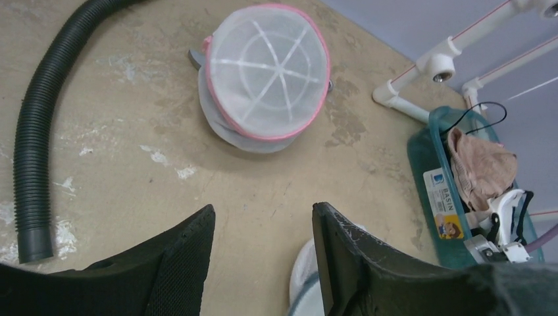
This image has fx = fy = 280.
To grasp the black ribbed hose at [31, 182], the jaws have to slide left.
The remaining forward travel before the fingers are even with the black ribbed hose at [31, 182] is 3.0 inches.
